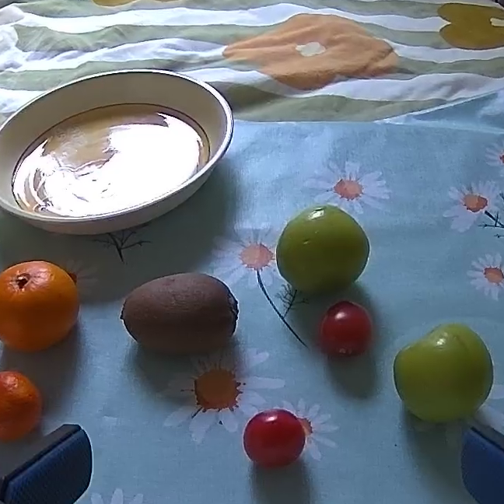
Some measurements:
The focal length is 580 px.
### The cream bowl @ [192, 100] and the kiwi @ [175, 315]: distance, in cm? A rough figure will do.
23 cm

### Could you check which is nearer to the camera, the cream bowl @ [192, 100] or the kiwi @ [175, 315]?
The kiwi

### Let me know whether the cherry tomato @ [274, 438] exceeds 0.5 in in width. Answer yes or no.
Yes

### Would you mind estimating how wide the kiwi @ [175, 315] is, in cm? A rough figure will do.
5 cm

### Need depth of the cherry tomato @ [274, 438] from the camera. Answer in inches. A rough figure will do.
11 in

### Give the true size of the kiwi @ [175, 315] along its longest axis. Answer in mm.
67 mm

